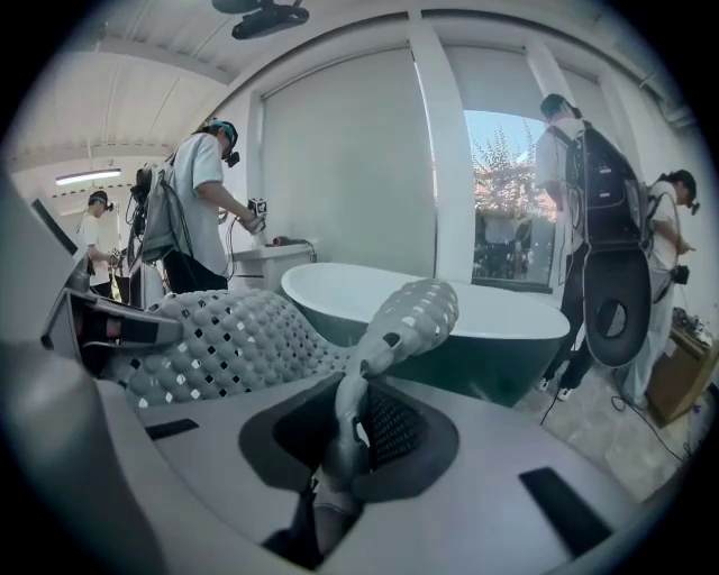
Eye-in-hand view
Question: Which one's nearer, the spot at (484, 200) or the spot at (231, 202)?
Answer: the spot at (231, 202)

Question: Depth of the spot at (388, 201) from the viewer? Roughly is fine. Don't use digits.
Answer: forty-three inches

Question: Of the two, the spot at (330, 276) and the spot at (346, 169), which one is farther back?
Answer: the spot at (346, 169)

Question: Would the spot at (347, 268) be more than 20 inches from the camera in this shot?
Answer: yes

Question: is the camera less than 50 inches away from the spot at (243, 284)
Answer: yes

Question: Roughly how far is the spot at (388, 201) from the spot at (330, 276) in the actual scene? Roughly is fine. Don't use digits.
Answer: twenty-seven inches

